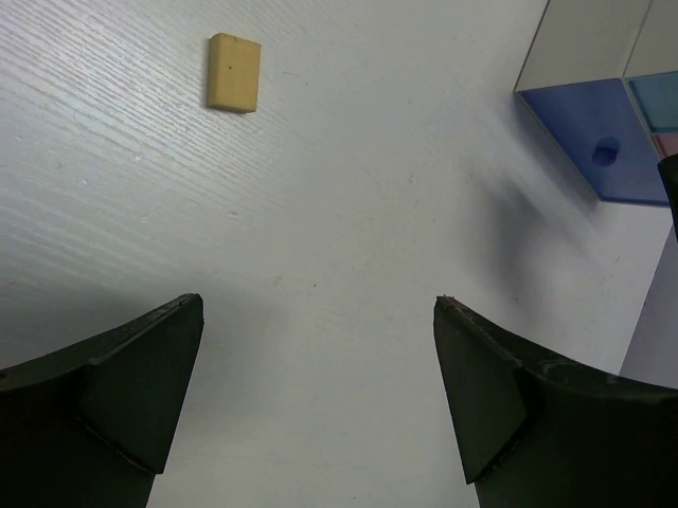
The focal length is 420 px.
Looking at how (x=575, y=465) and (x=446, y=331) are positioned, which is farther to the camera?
(x=446, y=331)

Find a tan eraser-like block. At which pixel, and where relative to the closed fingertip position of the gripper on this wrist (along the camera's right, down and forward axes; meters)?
(233, 71), offset (-0.041, -0.106, 0.048)

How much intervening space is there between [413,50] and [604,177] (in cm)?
27.9

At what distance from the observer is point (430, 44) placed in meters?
0.285

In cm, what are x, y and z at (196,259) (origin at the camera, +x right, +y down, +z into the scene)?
(-7.0, 0.1, 21.7)

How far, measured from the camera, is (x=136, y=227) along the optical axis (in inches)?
7.75

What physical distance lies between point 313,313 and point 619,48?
0.287m

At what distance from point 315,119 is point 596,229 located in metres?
0.421

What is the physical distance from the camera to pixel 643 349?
67.2 centimetres

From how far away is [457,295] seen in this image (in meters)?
0.356

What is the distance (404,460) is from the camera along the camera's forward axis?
1.169ft

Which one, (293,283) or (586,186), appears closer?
(293,283)

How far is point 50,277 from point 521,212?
37.5 cm

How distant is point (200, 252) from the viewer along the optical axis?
217mm

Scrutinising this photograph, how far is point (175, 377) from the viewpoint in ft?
0.411

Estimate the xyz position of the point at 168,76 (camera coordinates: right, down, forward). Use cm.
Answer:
(-7.6, -8.5, 19.3)

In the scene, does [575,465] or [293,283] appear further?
[293,283]

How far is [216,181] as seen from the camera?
215 mm
